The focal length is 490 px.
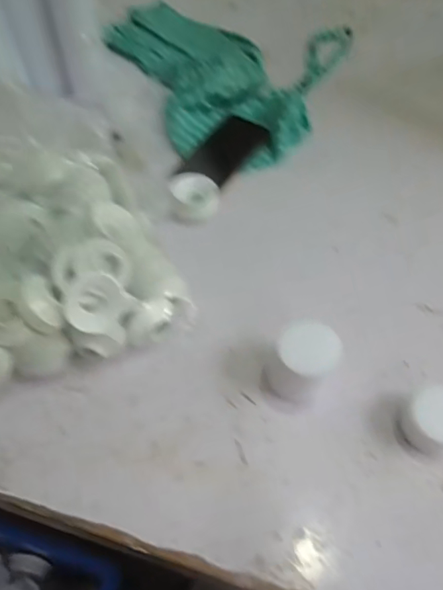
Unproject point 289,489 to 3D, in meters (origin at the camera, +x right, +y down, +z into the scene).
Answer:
(0.062, 0.179, 0.437)

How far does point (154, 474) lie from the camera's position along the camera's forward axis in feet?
1.499

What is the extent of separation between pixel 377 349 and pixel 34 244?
1.237 feet

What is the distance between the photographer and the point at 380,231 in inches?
24.92

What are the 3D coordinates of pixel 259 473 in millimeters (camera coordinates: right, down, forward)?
(35, 167, 450)

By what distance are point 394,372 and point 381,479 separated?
123mm

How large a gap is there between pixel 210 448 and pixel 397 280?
1.005ft

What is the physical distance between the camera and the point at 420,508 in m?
0.431

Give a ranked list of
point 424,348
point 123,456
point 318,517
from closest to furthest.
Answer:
point 318,517 < point 123,456 < point 424,348

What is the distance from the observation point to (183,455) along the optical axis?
18.38 inches

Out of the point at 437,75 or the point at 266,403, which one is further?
the point at 437,75

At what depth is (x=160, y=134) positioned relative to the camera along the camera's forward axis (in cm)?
73.4

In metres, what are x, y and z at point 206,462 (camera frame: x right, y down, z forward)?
(-0.014, 0.161, 0.461)

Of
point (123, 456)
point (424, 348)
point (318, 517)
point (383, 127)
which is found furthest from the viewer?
point (383, 127)

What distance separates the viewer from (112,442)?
479mm

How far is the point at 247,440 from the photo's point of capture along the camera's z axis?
47.1cm

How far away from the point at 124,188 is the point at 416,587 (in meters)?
0.503

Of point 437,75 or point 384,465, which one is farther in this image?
point 437,75

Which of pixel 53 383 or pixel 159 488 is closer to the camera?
pixel 159 488

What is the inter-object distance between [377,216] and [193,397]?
34.5cm

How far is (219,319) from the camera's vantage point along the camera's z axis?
55.0 cm

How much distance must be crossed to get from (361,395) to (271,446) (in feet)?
0.366

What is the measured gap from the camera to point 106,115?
2.424ft
